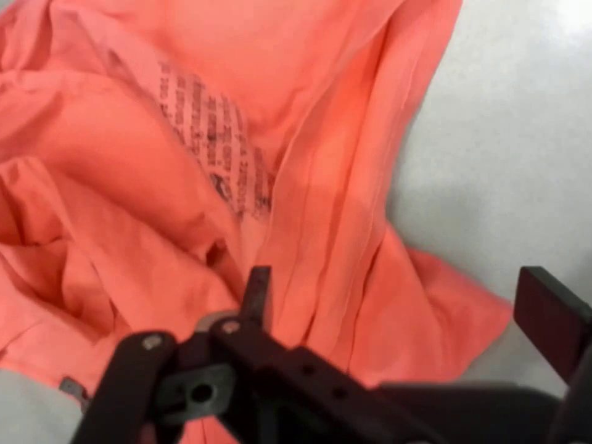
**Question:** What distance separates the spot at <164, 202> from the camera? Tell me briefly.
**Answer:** The distance from the camera to the spot at <164, 202> is 31.4 centimeters.

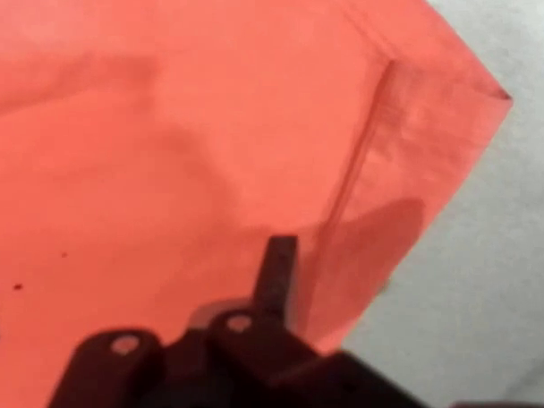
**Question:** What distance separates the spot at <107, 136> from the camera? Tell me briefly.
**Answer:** The distance from the camera to the spot at <107, 136> is 23.3 centimeters.

